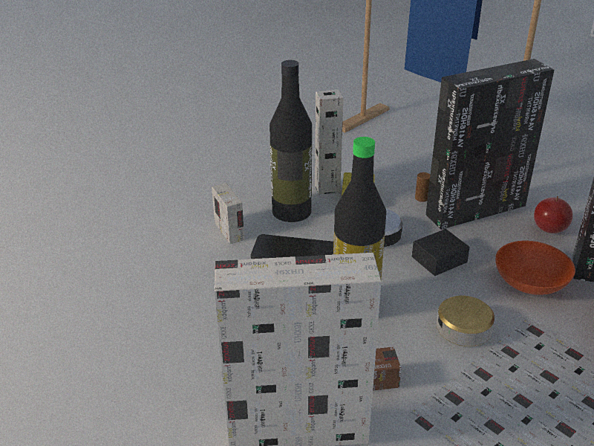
| range to the phone at (289,247) | 1.3m |
| deeper object, the box at (228,212) vs the can at (465,320) | the box |
| distance from camera to the surface at (275,214) | 1.4m |
| dist the surface at (275,214) to the can at (465,320) | 0.4m |
| the surface at (543,152) depth from viewpoint | 1.6m |
| the surface at (458,195) z distance from camera | 1.3m |
| nearer of the surface at (50,81) and the surface at (463,373) | the surface at (463,373) |
| the surface at (255,414) distance from viewpoint | 0.9m |
